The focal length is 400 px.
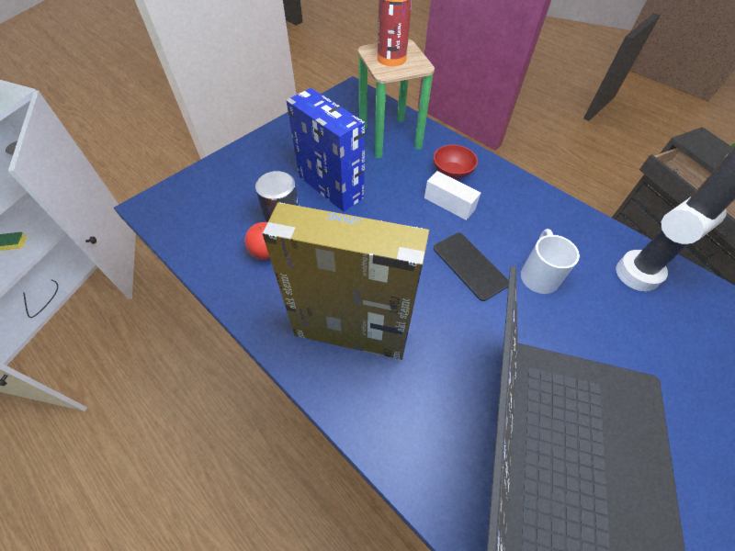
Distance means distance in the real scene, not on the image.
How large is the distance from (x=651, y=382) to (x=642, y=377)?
14 millimetres

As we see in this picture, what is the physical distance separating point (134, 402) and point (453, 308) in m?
1.242

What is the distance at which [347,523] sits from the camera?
121.2 cm

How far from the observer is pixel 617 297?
75.7 centimetres

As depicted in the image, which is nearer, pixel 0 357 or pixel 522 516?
pixel 522 516

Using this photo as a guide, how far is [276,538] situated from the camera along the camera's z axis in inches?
46.84

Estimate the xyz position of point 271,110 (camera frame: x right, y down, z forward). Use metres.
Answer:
(-0.487, -0.837, 2.042)

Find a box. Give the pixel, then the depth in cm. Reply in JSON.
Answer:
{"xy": [346, 276], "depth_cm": 50.9}

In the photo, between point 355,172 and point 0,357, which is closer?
point 355,172

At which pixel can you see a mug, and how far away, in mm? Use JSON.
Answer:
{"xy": [544, 272], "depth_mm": 712}

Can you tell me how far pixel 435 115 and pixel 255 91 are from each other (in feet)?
3.335

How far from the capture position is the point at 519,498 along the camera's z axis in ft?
1.828

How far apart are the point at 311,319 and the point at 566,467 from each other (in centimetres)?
43.1

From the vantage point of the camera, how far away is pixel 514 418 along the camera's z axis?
0.618m

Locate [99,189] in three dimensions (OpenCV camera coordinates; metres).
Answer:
(-1.044, -0.335, 1.569)

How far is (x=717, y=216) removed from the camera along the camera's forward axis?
24.29 inches

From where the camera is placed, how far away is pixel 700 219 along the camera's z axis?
2.010ft

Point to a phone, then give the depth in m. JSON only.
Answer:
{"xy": [471, 266], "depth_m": 0.782}

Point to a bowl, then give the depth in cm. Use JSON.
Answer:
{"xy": [455, 161], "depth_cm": 95.9}

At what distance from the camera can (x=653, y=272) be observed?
73.6cm
